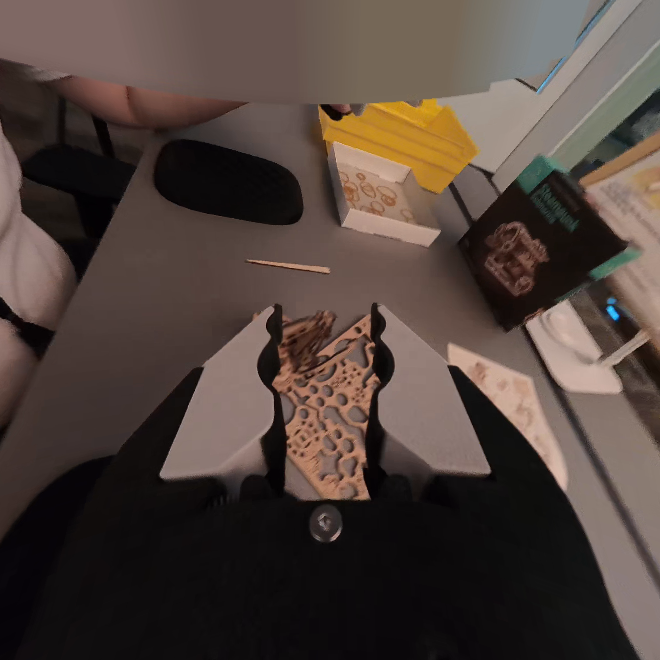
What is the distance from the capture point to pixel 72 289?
0.309m

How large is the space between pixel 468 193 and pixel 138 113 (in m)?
0.668

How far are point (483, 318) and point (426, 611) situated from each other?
0.458 m

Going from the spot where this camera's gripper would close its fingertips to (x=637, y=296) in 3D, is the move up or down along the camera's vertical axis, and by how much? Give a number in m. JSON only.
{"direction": "up", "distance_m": 0.027}

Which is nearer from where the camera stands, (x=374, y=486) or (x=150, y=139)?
(x=374, y=486)

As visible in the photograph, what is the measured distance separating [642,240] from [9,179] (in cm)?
66.4

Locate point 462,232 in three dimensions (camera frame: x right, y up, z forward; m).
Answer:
(0.267, 0.196, 0.559)

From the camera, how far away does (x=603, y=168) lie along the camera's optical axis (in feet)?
1.330

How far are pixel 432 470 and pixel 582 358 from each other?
1.866ft

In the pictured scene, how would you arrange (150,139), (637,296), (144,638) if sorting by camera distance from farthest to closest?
(150,139), (637,296), (144,638)

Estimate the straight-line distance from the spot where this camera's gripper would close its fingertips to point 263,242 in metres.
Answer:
0.235

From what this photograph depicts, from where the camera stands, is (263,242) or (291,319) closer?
(291,319)

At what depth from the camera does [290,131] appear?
0.521 metres

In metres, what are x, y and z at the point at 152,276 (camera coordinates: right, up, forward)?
(-0.175, 0.053, 0.273)

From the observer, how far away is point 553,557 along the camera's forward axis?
0.161ft

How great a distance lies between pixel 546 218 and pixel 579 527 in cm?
45.0

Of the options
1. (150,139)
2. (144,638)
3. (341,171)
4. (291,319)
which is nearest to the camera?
(144,638)

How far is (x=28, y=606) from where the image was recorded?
0.450ft

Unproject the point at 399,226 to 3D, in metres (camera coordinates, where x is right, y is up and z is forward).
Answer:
(0.110, 0.163, 0.436)

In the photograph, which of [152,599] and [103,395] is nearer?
[152,599]

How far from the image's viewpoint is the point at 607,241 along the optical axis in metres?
0.315

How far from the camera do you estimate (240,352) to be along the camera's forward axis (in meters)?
0.099

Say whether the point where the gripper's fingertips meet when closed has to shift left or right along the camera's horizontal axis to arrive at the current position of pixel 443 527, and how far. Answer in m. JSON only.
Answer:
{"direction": "right", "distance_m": 0.022}

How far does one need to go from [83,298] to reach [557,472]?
509 mm

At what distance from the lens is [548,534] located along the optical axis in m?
0.052

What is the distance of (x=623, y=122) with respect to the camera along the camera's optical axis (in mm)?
2547

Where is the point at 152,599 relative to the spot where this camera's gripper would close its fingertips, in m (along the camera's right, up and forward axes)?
(-0.025, -0.054, -0.111)
